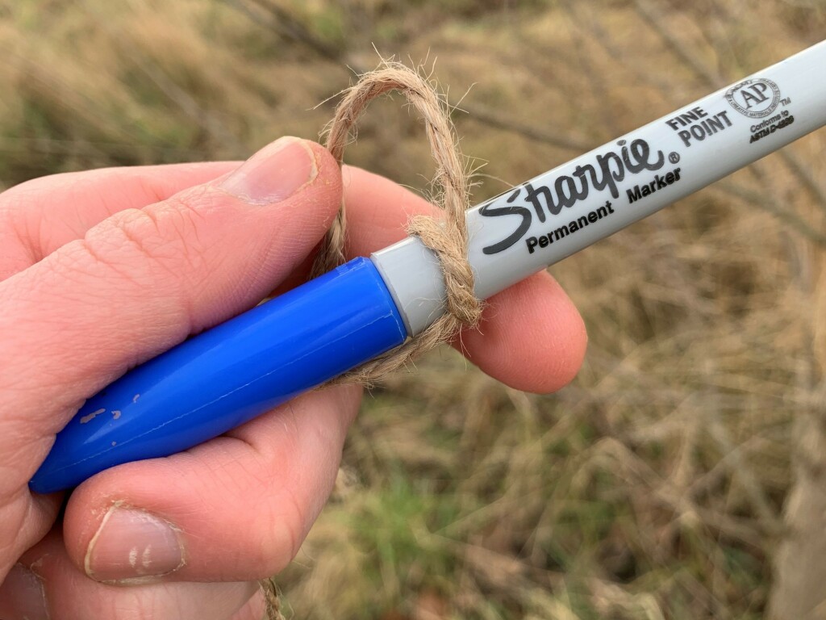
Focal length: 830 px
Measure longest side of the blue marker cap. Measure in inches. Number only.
2.0

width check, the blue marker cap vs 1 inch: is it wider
no

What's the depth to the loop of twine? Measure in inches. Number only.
4.3

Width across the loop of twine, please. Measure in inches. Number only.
0.7

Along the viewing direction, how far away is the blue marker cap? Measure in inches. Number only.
4.1

